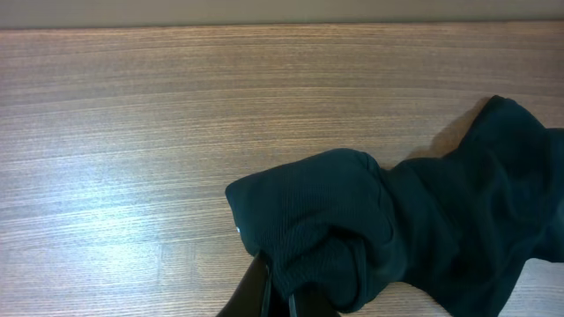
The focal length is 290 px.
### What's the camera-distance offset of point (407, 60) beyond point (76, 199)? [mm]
59 mm farther.

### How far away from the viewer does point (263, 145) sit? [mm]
It's about 350 mm away.

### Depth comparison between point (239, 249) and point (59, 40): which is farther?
Probably point (59, 40).

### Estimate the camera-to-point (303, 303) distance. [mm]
59 mm or so.

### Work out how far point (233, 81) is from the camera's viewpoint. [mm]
Looks like 370 mm.

